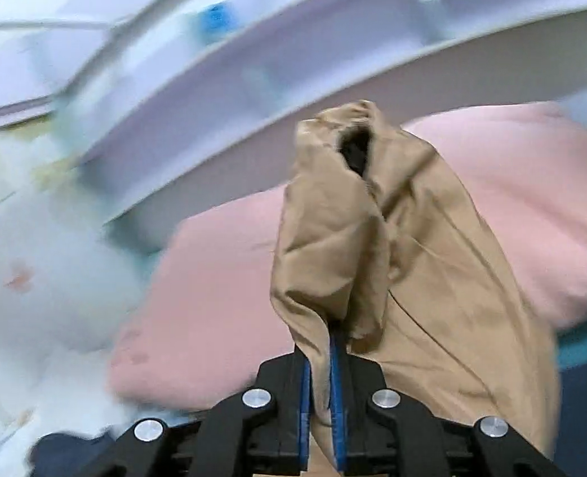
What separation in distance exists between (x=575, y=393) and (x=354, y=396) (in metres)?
0.343

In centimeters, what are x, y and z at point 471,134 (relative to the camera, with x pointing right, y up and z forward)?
(25.2, 15.0, 43.4)

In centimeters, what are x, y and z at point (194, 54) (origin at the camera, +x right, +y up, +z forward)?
(-30.1, 54.5, 90.2)

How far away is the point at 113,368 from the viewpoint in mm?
568

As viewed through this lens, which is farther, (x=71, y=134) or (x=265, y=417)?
(x=71, y=134)

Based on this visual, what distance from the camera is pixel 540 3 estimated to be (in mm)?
583

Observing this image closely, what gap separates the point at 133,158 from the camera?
41.70 inches

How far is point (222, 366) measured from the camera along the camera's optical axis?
1.496ft

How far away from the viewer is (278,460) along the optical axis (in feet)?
0.207

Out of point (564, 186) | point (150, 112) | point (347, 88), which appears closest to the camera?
point (564, 186)

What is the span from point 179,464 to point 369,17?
93.6cm

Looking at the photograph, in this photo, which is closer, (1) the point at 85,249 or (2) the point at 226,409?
(2) the point at 226,409

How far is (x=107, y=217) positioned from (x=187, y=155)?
0.411 metres

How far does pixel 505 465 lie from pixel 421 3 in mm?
864

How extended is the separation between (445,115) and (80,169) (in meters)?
1.165

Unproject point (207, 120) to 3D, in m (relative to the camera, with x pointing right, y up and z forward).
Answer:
(-0.253, 0.341, 0.950)

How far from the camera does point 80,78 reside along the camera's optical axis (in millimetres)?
1005

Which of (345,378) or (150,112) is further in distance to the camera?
(150,112)

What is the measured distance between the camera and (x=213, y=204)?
1065 mm

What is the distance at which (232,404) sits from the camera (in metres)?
0.075

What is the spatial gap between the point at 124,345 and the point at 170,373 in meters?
0.149

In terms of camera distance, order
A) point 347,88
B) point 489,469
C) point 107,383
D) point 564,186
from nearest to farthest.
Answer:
point 489,469, point 564,186, point 107,383, point 347,88

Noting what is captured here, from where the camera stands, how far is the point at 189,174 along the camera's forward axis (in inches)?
40.77
